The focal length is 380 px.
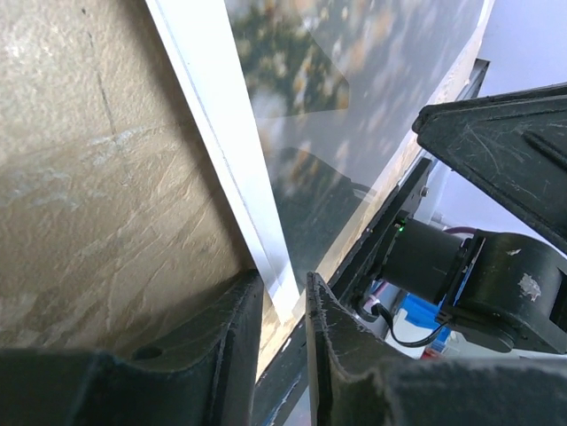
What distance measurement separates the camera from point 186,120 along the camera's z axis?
88mm

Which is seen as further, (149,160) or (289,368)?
(289,368)

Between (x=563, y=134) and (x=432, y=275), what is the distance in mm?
200

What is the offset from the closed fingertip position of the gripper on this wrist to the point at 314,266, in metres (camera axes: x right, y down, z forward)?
(0.016, 0.003, 0.058)

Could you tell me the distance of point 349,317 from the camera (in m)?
0.098

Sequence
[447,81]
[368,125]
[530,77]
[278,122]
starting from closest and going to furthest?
[278,122] < [368,125] < [447,81] < [530,77]

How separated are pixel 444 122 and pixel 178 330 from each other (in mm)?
111

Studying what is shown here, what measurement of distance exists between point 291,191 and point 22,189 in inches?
3.57

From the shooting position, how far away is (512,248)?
277mm

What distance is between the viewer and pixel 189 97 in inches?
3.12

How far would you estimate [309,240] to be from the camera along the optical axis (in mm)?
183

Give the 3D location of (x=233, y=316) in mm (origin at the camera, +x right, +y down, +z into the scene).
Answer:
(-13, 26, 97)

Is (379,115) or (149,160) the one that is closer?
(149,160)

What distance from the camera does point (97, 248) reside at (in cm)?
8.2

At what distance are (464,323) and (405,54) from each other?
0.640 ft

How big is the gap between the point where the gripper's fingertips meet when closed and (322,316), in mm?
53

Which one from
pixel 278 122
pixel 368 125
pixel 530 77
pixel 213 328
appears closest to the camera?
pixel 213 328

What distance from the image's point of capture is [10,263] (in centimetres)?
6.8

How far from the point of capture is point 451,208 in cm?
65.3

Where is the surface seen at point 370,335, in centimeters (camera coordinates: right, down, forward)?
(2.0, 2.8, 8.6)

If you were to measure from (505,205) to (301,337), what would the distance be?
16.5 centimetres

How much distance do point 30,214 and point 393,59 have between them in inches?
6.62

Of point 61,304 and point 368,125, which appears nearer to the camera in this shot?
point 61,304

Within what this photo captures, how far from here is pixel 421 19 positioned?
0.192 meters

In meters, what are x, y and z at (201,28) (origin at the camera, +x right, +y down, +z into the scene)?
(-0.016, -0.036, 0.075)

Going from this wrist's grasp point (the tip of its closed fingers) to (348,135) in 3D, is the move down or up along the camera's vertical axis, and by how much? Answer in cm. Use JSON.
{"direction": "up", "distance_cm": 6.1}

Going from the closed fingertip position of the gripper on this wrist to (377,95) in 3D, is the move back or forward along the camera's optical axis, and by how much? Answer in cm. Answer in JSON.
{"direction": "forward", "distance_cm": 3.6}
